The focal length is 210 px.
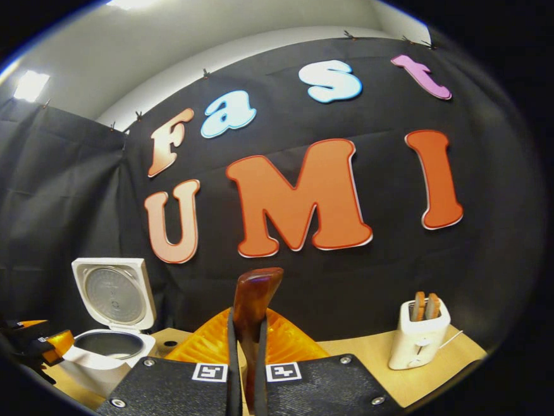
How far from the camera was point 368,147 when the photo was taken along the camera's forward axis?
1.773ft

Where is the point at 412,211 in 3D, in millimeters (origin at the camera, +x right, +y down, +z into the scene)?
(404, 6, 501)

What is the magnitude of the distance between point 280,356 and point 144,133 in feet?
4.194

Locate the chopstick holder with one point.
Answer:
(418, 340)

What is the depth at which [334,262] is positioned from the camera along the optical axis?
21.91 inches

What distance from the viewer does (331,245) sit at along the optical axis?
0.555 m

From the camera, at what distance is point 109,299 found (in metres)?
0.378

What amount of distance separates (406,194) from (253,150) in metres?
0.510

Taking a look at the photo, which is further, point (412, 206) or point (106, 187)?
point (106, 187)

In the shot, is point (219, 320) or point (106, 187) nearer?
point (219, 320)

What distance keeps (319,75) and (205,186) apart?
0.662 m

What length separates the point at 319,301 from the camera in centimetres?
56.2

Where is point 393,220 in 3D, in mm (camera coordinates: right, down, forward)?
(339, 35, 518)

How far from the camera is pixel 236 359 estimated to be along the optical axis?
68 mm

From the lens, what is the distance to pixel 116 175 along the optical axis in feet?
3.213

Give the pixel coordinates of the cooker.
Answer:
(105, 350)

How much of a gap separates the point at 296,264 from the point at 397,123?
0.602 meters

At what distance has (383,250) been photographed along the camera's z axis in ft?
1.711

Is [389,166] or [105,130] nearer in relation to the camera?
[389,166]
